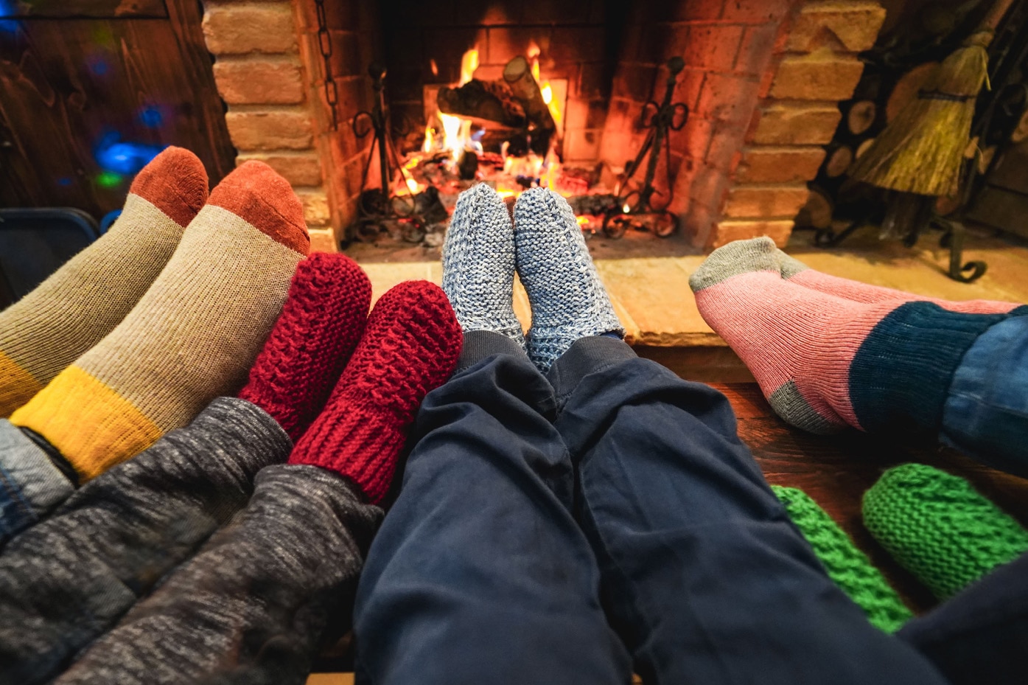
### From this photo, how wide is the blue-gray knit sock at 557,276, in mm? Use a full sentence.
A gripper closing on the blue-gray knit sock at 557,276 needs an opening of about 88 millimetres.

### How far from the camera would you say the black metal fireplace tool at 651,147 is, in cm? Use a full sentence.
The distance from the camera to the black metal fireplace tool at 651,147 is 119.7 centimetres.

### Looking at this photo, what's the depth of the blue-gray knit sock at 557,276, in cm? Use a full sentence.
The depth of the blue-gray knit sock at 557,276 is 64.9 centimetres.

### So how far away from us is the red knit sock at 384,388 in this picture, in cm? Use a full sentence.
The distance from the camera to the red knit sock at 384,388 is 46.0 centimetres.

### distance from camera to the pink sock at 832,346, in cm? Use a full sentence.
The distance between the lens and the pink sock at 832,346 is 47.7 centimetres.

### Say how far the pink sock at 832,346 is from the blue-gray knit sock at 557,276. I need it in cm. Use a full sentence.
From the pink sock at 832,346 to the blue-gray knit sock at 557,276 it is 29.9 centimetres.

